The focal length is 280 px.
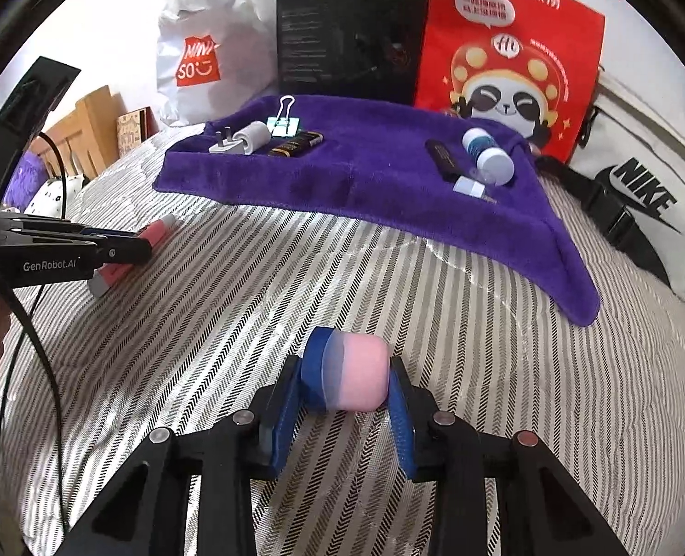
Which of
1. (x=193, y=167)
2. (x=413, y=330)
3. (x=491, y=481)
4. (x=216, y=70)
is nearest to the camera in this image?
(x=491, y=481)

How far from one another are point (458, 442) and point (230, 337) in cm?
11.4

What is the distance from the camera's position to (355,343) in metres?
0.113

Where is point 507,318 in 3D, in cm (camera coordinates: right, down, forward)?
(9.6, 2.2, 14.3)

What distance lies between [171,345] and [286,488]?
9.3 centimetres

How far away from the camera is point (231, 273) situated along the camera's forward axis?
162 millimetres

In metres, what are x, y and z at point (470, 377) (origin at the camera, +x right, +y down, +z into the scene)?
(0.061, 0.047, 0.119)

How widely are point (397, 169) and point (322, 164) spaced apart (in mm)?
95

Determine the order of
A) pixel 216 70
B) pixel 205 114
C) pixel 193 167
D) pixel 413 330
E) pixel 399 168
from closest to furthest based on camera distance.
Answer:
pixel 413 330, pixel 193 167, pixel 399 168, pixel 216 70, pixel 205 114

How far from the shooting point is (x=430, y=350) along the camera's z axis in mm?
130

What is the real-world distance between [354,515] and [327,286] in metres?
0.115

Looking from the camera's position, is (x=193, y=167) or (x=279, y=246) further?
(x=193, y=167)

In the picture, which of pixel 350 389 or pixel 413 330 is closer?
pixel 350 389

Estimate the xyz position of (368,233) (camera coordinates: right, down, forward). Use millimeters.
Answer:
(17, -29, 185)

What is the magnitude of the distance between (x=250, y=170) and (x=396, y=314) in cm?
14.4

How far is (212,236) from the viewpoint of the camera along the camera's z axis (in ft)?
0.609

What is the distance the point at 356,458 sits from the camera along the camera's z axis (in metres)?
0.096

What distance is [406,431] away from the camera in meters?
0.072

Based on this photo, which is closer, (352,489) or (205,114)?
(352,489)

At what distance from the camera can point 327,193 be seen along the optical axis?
185mm

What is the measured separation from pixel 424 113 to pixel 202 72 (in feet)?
1.030

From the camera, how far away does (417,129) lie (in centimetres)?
29.8

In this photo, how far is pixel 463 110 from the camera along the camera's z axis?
0.288 m
